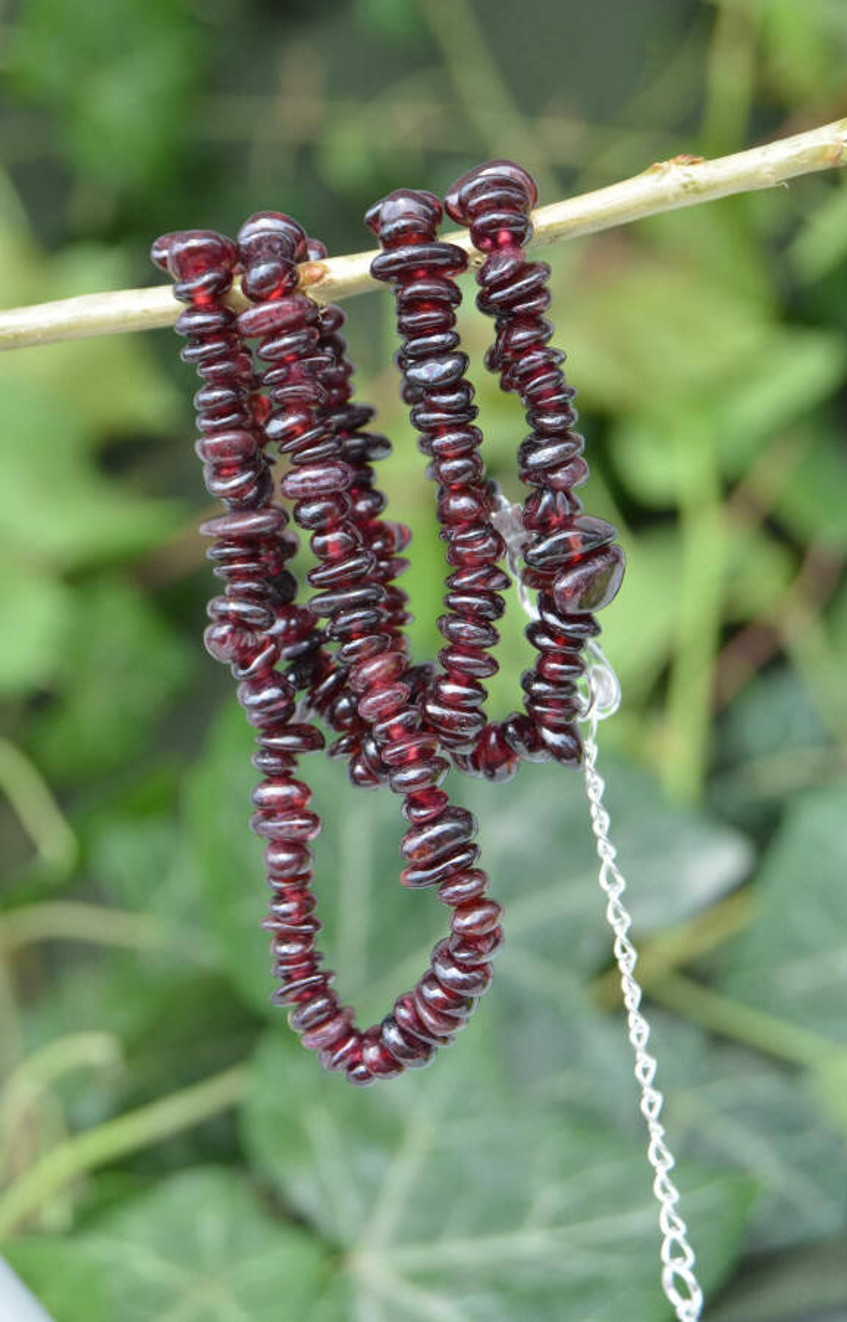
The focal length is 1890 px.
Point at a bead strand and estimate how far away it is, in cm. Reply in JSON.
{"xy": [380, 707], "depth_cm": 17.8}
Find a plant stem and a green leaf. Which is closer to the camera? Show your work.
Plant stem: at (696, 616), depth: about 28.9 cm
Green leaf: at (511, 858), depth: about 25.2 cm
Depths: 25.2 < 28.9
Closer to the camera: green leaf
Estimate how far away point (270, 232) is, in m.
0.172
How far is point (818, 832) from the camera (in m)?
0.248
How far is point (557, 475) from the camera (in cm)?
17.5
